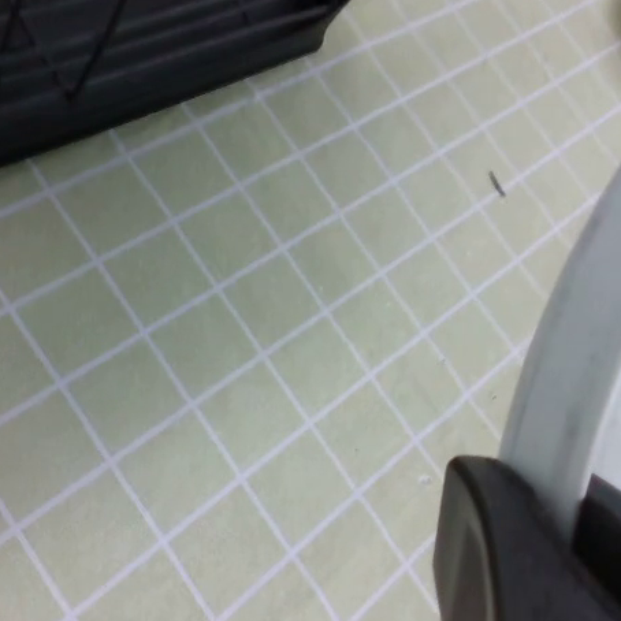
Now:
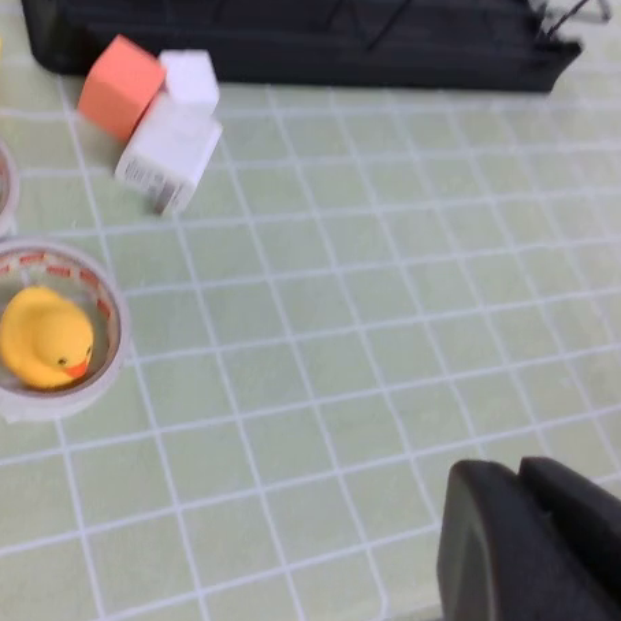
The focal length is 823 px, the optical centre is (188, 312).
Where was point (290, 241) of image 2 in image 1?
[32, 449]
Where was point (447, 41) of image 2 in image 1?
[176, 27]
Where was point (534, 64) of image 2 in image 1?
[296, 26]
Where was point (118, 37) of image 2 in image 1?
out of view
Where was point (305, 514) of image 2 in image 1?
out of view
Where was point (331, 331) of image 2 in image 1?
[124, 572]
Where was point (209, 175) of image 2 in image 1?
out of view
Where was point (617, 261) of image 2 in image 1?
[443, 270]
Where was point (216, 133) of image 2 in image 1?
out of view
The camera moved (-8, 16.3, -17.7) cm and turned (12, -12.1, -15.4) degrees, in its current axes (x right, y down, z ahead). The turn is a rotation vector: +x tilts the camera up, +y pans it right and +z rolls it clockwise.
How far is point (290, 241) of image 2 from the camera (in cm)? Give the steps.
Match in image 1: (32, 449)
Lens distortion: small
Without the rotation = (32, 449) rotated by (-12, 12.1, 15.4) degrees = (147, 603)
Shift in y = 603 − 241 = 362 px
Pixels from centre = 603 − 312 = 291 px
Depth = (focal length × move down − pixels from centre × move ahead) ÷ shift = (823 × 16.3 − 291 × (-17.7)) ÷ 362 = (13414.9 − (-5150.7)) ÷ 362 = 18565.6 ÷ 362 = 51.3 cm
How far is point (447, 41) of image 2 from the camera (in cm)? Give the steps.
Match in image 1: (176, 27)
Lens distortion: small
Without the rotation = (176, 27) rotated by (-12, 12.1, 15.4) degrees = (399, 233)
Shift in y = 233 − 41 = 192 px
Pixels from centre = 233 − 312 = -79 px
Depth = (focal length × move down − pixels from centre × move ahead) ÷ shift = (823 × 16.3 − (-79) × (-17.7)) ÷ 192 = (13414.9 − 1398.3) ÷ 192 = 12016.6 ÷ 192 = 62.6 cm
